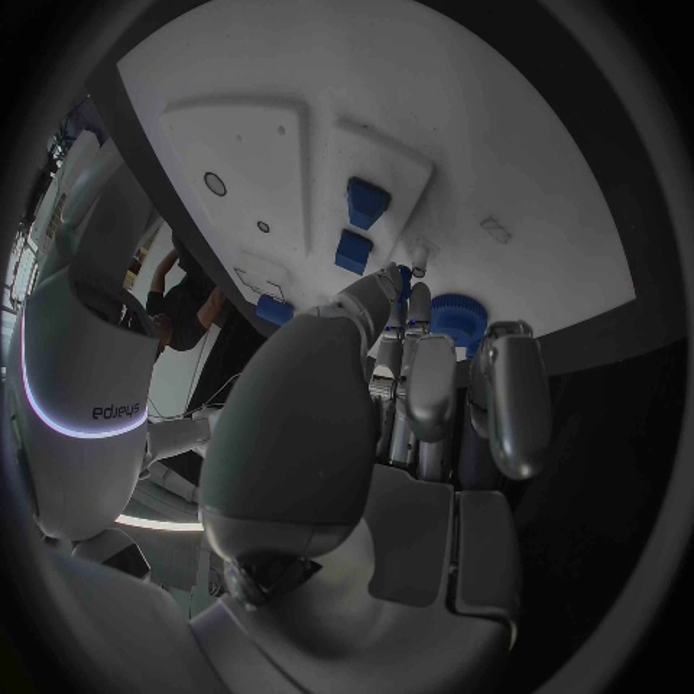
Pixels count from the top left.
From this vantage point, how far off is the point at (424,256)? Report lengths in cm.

The camera is 12.2 cm from the point at (424,256).

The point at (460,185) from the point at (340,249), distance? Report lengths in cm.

~8.0 cm

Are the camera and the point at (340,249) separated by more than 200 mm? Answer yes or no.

No.

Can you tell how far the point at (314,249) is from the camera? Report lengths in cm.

About 17.0 cm.

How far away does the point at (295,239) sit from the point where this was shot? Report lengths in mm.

The camera is 153 mm from the point at (295,239).

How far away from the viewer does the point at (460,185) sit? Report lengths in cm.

7.8 cm from the camera.

